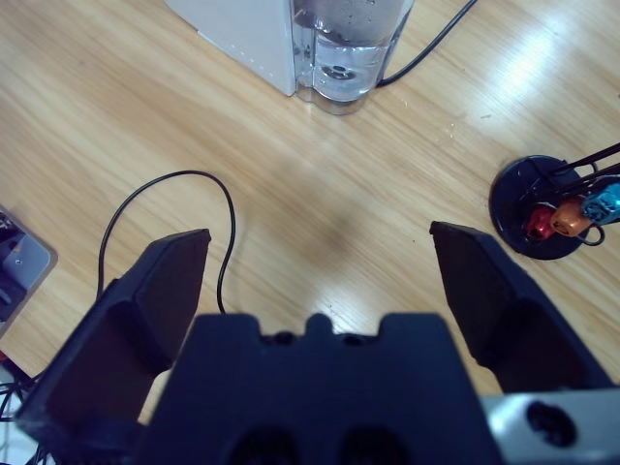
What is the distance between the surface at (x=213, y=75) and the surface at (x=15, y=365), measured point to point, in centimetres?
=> 35.3 cm
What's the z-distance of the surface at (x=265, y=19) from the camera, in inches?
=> 8.6 in
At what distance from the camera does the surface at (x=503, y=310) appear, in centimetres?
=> 7.7 cm
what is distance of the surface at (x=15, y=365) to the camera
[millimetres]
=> 267 mm
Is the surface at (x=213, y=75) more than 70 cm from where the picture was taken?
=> No
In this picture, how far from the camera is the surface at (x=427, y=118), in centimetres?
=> 31.0 cm
